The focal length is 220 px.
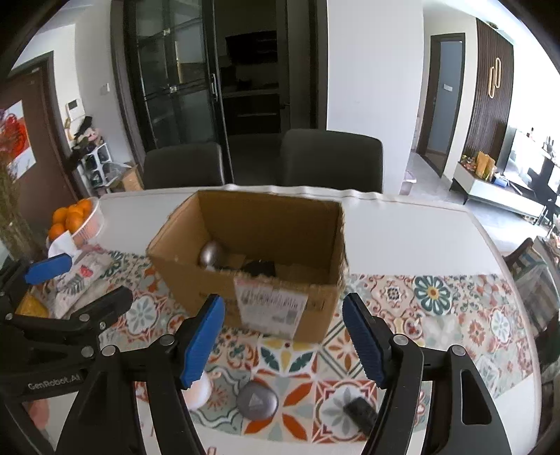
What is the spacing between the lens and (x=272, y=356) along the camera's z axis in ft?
0.922

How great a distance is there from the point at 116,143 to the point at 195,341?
6.842 feet

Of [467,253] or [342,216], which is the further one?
[467,253]

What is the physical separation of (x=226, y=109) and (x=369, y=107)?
2536mm

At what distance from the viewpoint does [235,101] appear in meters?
2.717

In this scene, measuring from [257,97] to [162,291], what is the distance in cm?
320.2

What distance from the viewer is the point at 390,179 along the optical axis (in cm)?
139.4

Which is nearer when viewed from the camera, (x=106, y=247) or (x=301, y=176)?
(x=106, y=247)

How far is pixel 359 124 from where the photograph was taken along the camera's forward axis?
1149 mm

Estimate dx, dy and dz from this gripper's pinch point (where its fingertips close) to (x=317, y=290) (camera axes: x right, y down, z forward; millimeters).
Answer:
(30, 8, 59)

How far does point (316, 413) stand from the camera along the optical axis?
0.216 meters

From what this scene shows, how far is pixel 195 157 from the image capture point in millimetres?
643

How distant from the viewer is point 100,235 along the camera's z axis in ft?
1.629

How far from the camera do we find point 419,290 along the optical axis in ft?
1.128

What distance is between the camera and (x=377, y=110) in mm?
1064

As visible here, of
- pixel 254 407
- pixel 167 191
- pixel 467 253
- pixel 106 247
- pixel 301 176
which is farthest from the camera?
pixel 301 176

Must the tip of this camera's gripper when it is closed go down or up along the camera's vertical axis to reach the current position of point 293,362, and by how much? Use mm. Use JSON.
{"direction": "down", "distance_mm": 137}

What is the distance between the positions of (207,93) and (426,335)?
5.459 feet

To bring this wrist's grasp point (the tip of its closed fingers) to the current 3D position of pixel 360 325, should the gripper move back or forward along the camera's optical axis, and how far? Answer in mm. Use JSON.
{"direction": "back", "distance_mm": 38}

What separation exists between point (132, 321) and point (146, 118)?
1.711 metres

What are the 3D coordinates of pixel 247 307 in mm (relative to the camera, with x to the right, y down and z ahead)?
(-41, 77, 241)

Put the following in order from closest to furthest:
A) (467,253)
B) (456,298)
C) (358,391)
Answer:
(358,391) → (456,298) → (467,253)

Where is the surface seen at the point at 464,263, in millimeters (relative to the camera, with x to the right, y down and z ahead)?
(431, 54, 375)

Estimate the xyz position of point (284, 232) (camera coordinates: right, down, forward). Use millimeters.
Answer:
(3, -14, 338)

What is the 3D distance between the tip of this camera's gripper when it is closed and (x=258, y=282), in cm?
7.4

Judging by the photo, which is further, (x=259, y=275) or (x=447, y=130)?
(x=447, y=130)

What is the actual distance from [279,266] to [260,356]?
163 mm
